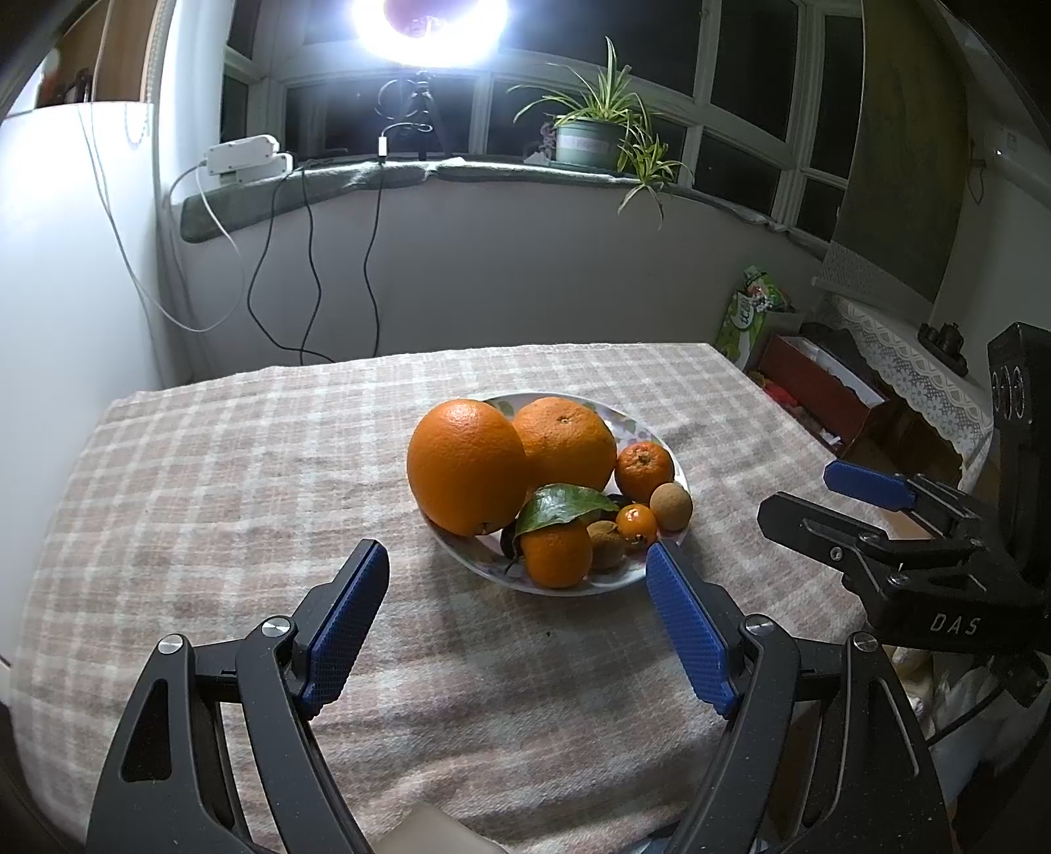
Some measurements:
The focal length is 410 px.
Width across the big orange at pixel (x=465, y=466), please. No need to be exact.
approx. 6 cm
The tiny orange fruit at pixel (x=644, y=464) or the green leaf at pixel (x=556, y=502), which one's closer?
the green leaf
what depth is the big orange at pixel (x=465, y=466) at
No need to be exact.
approx. 19 cm
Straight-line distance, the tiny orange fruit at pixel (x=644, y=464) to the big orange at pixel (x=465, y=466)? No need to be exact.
approx. 12 cm
